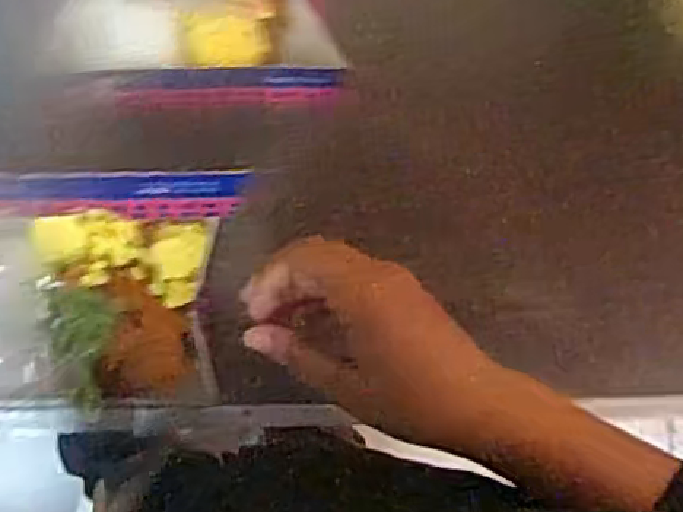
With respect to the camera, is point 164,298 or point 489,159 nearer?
point 164,298

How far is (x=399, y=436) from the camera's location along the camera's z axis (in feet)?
1.308

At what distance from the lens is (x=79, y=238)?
475 mm

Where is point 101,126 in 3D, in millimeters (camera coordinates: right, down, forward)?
(-143, -76, 523)

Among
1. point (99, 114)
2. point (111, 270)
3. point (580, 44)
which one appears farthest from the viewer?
point (580, 44)

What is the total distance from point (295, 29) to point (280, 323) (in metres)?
0.206

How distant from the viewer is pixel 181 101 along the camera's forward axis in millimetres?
538

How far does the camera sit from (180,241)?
493 millimetres

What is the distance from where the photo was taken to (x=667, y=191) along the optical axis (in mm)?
638

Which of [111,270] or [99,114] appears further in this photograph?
[99,114]

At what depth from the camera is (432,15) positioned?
63.6cm

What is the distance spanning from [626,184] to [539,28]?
12.1cm

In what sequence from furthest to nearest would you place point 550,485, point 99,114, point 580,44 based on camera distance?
1. point 580,44
2. point 99,114
3. point 550,485

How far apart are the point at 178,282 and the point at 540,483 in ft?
0.715

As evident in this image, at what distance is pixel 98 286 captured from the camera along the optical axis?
463mm

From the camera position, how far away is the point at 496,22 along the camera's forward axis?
63.7cm

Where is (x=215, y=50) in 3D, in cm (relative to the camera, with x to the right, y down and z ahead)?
(-7.3, -11.5, 51.2)

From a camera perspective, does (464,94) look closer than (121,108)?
No

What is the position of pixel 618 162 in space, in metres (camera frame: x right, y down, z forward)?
(0.184, -0.061, 0.642)

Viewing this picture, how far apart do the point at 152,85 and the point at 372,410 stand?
0.249 metres

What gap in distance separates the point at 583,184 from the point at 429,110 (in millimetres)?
118

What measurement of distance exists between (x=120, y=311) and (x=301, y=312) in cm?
11.4

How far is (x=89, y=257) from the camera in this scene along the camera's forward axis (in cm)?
47.6
